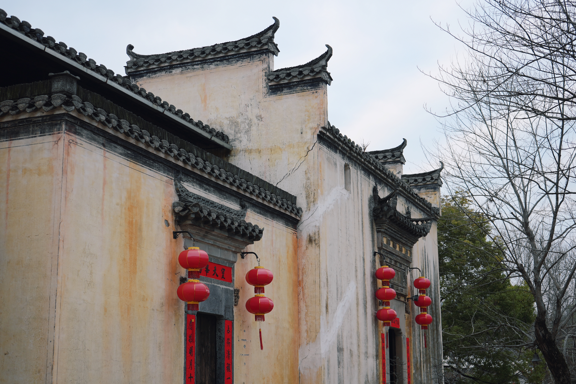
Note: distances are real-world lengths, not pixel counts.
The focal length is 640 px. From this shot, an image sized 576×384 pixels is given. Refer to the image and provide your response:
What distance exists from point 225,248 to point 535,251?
20.4ft

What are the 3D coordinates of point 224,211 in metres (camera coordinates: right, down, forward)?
(-0.93, 0.29, 9.29)

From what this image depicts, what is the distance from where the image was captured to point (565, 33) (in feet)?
21.7

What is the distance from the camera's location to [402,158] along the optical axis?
56.0ft

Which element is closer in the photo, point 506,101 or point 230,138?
point 506,101

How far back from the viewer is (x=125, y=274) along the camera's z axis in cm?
718

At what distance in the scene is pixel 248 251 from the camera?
32.1 feet

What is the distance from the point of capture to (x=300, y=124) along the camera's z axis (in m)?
11.4

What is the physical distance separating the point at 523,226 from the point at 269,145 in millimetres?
5020

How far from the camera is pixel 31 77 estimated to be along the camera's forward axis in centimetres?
876

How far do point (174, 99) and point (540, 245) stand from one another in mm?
7944

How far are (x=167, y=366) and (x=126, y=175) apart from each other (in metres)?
2.36

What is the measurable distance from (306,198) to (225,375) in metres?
3.63

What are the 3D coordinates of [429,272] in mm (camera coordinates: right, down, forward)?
(3886, 2197, 17469)

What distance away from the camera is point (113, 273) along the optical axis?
6988mm

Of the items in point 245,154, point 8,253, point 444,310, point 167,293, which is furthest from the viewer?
point 444,310

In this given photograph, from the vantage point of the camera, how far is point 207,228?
8570 millimetres

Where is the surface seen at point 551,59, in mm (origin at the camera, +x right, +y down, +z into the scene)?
(2805, -1420, 6801)

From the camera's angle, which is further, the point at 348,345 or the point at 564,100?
the point at 348,345

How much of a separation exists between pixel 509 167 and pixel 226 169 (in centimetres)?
530

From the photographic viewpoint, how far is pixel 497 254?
14602 mm

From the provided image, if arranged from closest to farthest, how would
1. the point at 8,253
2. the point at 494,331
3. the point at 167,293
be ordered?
the point at 8,253, the point at 167,293, the point at 494,331

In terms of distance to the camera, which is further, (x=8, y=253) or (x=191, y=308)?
(x=191, y=308)
